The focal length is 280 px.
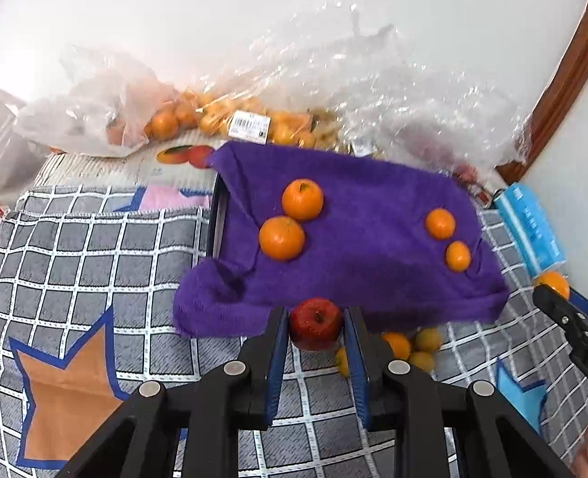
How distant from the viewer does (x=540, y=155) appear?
475 mm

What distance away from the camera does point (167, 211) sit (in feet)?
0.899

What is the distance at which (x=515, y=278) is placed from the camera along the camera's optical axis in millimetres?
314

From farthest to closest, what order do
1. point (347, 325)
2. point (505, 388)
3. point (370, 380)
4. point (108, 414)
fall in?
point (505, 388) > point (108, 414) > point (347, 325) > point (370, 380)

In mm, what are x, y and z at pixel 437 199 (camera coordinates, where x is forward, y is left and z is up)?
(364, -205, 57)

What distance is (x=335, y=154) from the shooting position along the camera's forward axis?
33.6 cm

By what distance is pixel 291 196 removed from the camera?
27.9 cm

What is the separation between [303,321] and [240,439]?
134 mm

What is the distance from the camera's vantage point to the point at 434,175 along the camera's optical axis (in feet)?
1.187

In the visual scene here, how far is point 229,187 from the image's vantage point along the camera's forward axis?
10.74 inches

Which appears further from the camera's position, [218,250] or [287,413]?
[218,250]

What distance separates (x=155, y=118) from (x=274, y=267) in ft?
0.865

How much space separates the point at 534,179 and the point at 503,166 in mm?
96

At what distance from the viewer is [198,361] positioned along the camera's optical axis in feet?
0.651

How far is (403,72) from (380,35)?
0.344 feet

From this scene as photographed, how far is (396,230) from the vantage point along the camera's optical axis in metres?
0.321

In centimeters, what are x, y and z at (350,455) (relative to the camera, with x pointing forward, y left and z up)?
(16.9, -4.0, -16.9)

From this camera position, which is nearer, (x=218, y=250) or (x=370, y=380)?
(x=370, y=380)

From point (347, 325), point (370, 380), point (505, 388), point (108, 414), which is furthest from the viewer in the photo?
point (505, 388)

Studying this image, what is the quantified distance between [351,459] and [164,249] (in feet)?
0.797

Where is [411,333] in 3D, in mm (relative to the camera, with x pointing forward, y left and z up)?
(246, -113, -92)

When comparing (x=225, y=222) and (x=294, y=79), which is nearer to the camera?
(x=225, y=222)

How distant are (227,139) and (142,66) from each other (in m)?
0.160
